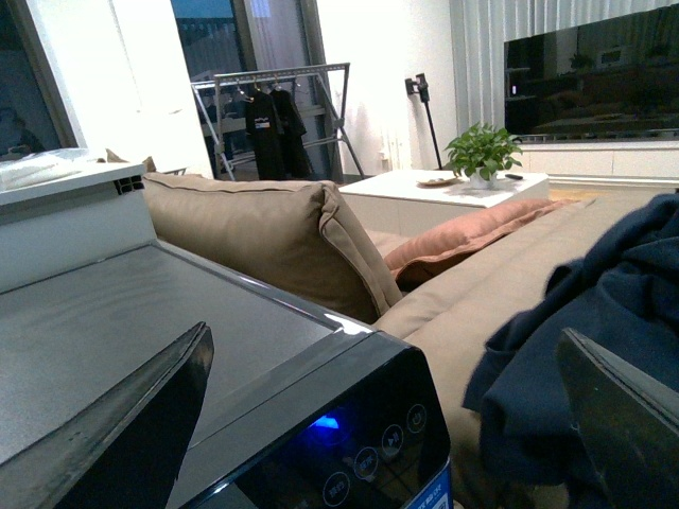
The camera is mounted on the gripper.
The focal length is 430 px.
On the horizontal axis of the image, the gripper is positioned relative to the clothes at [594, 319] on the left.
The washing machine at [128, 330] is placed, relative to the clothes at [594, 319], to the left in this shot.
Distance to the camera of the washing machine at [128, 330], compared with the clothes at [594, 319]: farther.
